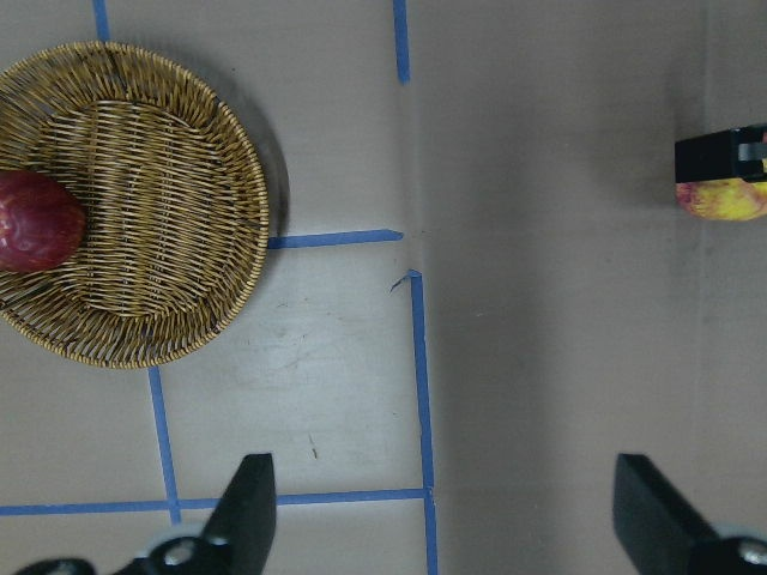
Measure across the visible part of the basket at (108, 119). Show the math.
Physical span ≈ 25.4 cm
Opposite edges: (134, 47), (134, 367)
Apparent span = 367 − 47 = 320 px
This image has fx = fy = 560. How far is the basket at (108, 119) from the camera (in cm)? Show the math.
Depth = focal length × physical span / apparent span = 560 × 25.4 / 320 = 44.5 cm
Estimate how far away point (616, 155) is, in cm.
45.4
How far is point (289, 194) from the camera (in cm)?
46.9
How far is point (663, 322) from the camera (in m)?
0.48
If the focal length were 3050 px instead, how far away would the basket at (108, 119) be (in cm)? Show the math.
Depth = focal length × physical span / apparent span = 3050 × 25.4 / 320 = 242.1 cm
